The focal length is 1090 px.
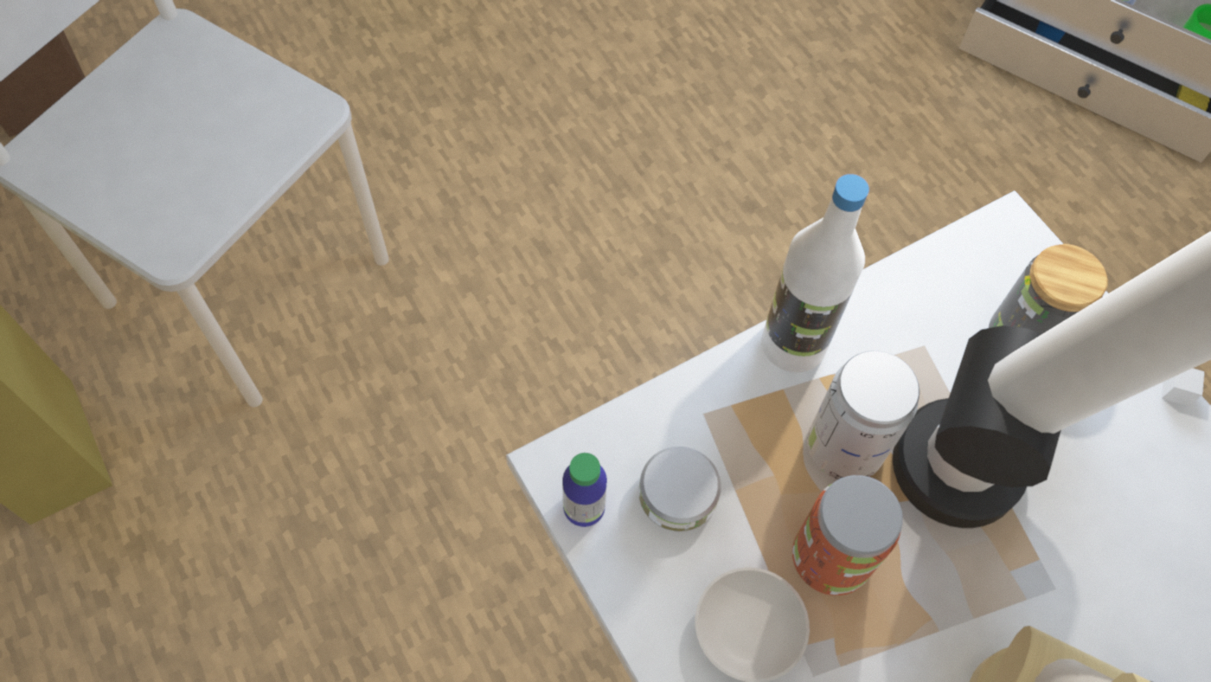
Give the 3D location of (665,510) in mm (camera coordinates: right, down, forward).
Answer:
(62, 174, 1121)

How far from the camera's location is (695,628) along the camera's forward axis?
3.524ft

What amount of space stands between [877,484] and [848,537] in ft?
0.20

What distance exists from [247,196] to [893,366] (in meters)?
1.10

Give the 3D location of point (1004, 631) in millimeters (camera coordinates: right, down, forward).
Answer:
(405, 294, 1105)

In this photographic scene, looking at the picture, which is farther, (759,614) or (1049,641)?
(759,614)

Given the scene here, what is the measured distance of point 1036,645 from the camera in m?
0.97

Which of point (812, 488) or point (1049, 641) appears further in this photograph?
point (812, 488)

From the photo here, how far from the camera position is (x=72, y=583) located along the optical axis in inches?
74.48

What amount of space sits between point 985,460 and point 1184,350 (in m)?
0.26

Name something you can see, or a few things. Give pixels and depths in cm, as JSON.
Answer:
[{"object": "bottle", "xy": [816, 282], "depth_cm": 107.2}, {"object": "cube", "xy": [1184, 387], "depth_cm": 120.7}]

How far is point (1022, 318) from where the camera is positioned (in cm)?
117.9

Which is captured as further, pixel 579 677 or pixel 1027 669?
pixel 579 677

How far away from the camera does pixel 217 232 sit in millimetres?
1693

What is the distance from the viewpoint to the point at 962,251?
4.333 feet

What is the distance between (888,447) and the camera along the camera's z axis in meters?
1.10

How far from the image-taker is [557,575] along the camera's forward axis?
75.56 inches

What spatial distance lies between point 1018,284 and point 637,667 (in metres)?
0.57
